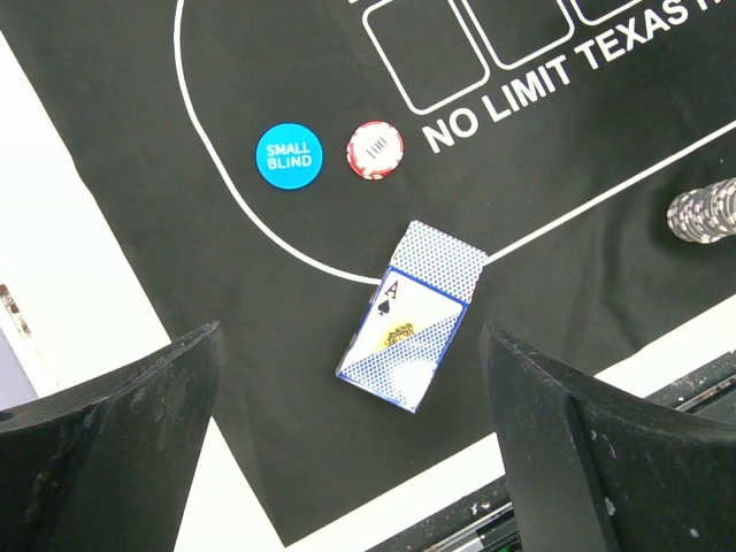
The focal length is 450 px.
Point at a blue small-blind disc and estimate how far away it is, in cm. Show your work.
Pixel: (290, 150)
Edges: (289, 123), (289, 189)
Apparent size = 189 - 123 = 66 px
Physical size ≈ 5.1 cm
Depth = focal length × physical size / apparent size = 450 × 5.1 / 66 = 34.8 cm
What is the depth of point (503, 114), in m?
0.356
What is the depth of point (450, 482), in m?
0.353
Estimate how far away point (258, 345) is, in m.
0.346
